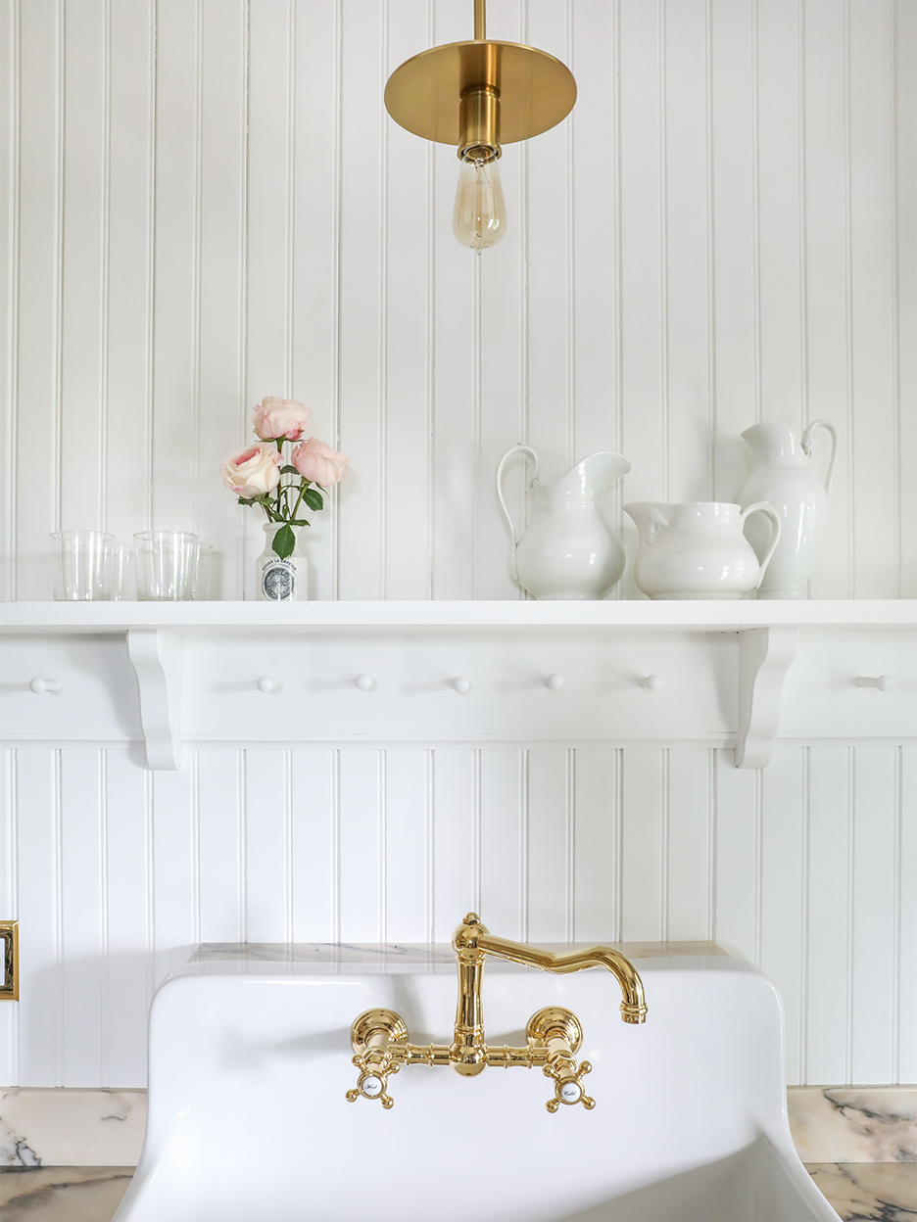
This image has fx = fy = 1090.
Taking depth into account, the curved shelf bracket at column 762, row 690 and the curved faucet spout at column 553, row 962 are 44 centimetres apart.
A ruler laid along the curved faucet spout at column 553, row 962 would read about 21 centimetres.
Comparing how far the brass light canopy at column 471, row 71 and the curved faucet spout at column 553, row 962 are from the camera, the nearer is the brass light canopy.
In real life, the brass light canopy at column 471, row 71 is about 18 centimetres long.
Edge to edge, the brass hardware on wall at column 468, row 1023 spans 34 centimetres.
